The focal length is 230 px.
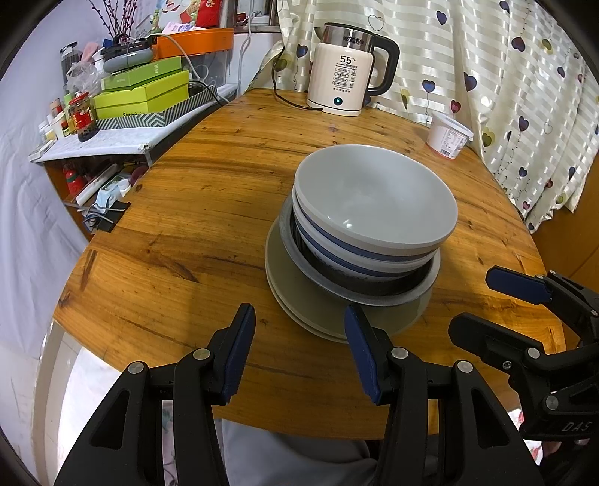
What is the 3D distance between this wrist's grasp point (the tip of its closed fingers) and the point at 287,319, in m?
0.055

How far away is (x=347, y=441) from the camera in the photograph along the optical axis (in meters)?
0.127

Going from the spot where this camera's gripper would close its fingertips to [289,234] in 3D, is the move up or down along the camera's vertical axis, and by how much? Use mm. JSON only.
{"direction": "up", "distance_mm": 46}

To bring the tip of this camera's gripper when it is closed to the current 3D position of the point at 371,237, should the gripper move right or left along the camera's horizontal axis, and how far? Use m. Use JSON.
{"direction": "right", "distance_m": 0.036}

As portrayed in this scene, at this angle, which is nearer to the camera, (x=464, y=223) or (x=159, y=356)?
(x=159, y=356)

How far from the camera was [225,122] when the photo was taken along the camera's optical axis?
15.32 inches

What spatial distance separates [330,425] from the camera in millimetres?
132

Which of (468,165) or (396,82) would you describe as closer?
(468,165)

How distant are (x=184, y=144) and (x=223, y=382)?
389mm

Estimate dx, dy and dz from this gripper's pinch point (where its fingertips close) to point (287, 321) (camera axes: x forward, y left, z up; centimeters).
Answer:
(4.9, 0.8, -2.2)

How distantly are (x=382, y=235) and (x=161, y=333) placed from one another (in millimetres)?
179

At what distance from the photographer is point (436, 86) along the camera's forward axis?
0.495m

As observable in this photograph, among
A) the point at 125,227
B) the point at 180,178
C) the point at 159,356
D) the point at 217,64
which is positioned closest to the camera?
the point at 159,356

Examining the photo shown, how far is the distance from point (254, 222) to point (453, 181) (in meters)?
0.393

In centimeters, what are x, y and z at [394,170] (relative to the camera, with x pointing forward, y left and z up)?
(16.4, -7.7, 6.4)

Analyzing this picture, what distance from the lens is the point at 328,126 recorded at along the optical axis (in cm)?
41.7

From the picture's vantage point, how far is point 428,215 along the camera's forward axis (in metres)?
0.129

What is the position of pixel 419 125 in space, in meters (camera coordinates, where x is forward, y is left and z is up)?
(0.576, -0.388, 0.400)

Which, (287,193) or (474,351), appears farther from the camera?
(287,193)

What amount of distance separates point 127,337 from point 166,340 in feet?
0.134

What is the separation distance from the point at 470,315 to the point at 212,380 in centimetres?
11.7

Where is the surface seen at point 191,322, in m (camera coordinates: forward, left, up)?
(0.168, 0.087, -0.059)

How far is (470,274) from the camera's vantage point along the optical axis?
0.231 meters

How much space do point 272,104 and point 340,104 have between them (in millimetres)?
163

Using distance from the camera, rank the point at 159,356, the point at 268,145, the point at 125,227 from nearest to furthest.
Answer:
the point at 159,356 < the point at 125,227 < the point at 268,145

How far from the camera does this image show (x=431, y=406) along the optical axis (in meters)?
0.140

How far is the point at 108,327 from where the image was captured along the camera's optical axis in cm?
14.8
